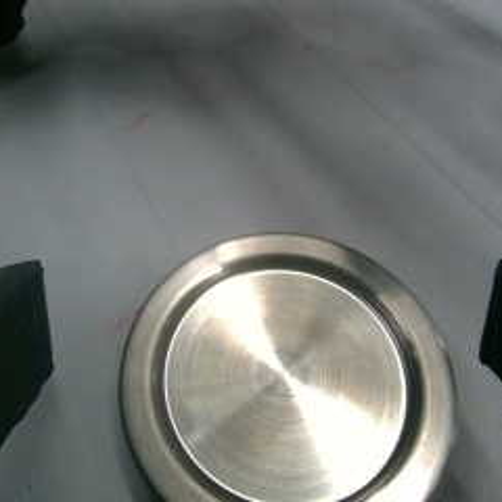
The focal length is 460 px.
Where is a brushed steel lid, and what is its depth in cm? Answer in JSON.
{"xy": [289, 392], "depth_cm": 9.7}
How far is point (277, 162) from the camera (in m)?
0.157
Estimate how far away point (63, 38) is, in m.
0.201
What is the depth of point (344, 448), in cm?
9.0
